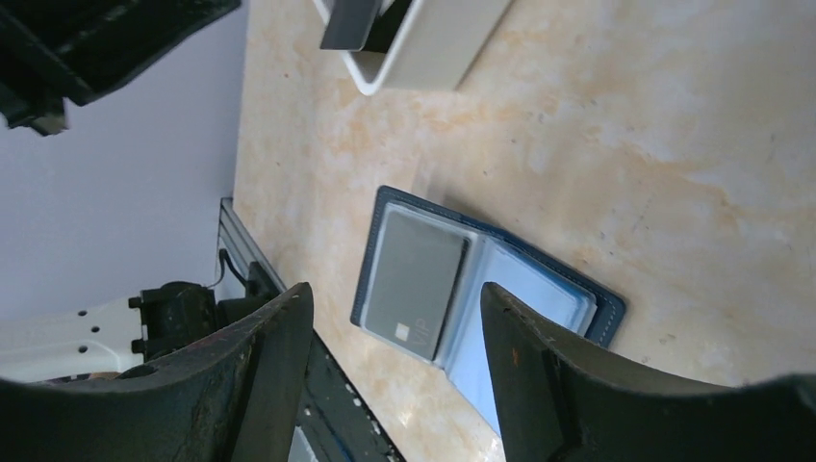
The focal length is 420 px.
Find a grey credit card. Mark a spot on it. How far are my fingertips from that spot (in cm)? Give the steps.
Where the fingertips would meet: pixel (397, 291), depth ≈ 14.9 cm
Grey credit card: pixel (423, 249), depth ≈ 25.0 cm
Forward = object depth - fingertip depth = 25.0 - 14.9 = 10.1 cm
Right of the fingertips ≈ 1.3 cm
Down from the fingertips ≈ -1.1 cm
Straight-line distance = sqrt(forward^2 + right^2 + down^2) = sqrt(10.1^2 + 1.3^2 + (-1.1)^2) = 10.2 cm
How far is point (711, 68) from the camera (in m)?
0.152
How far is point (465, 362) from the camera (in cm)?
24.5
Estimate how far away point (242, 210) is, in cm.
64.8
